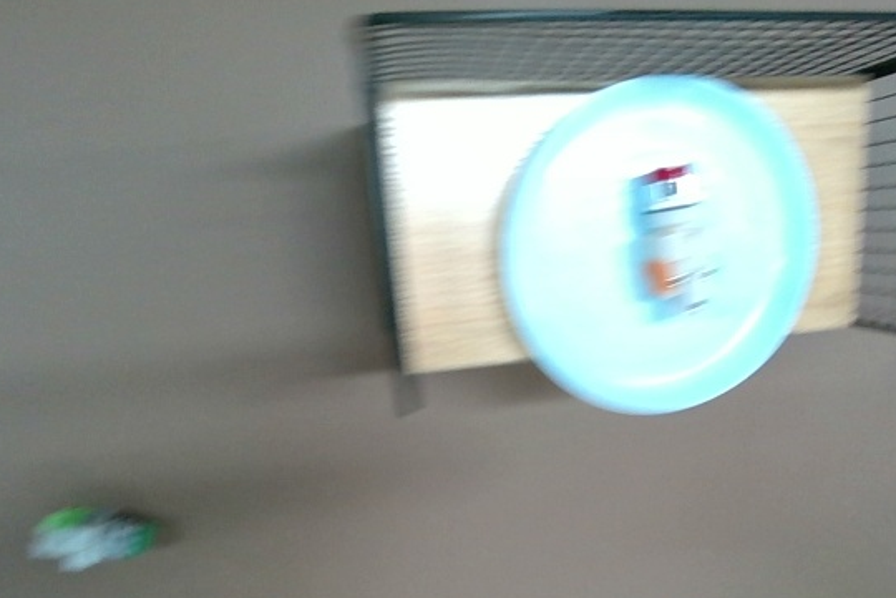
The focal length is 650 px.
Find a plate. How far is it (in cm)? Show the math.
Position in the image: (564, 299)
Endpoints: (658, 77), (658, 412)
Size in pixels = 412 - 77 = 335 px
Real size ≈ 18.5 cm
Distance from the camera = focal length · real size / size in pixels = 650 · 18.5 / 335 = 35.9 cm
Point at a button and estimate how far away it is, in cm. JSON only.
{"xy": [672, 245], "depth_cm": 35.4}
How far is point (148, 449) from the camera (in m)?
0.495
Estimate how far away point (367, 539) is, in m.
0.551
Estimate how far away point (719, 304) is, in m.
0.380
